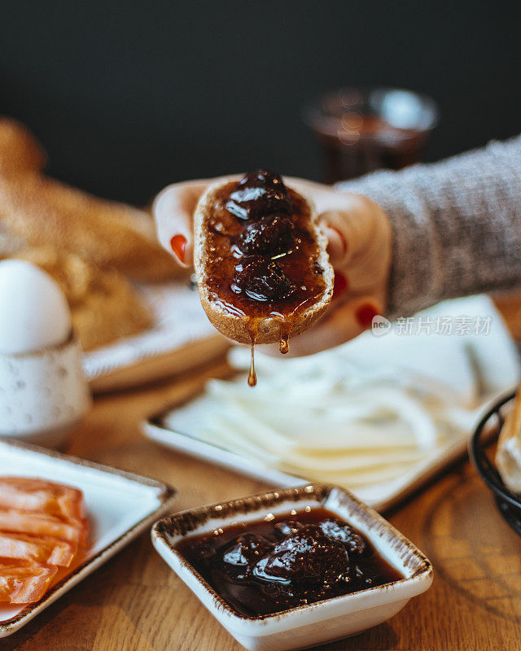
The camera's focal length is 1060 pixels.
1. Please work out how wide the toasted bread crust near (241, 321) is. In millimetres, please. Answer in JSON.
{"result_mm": 65}
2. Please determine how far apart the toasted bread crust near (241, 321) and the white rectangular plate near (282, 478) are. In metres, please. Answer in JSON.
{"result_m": 0.140}
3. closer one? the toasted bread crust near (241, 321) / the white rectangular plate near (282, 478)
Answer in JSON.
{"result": "toasted bread crust"}
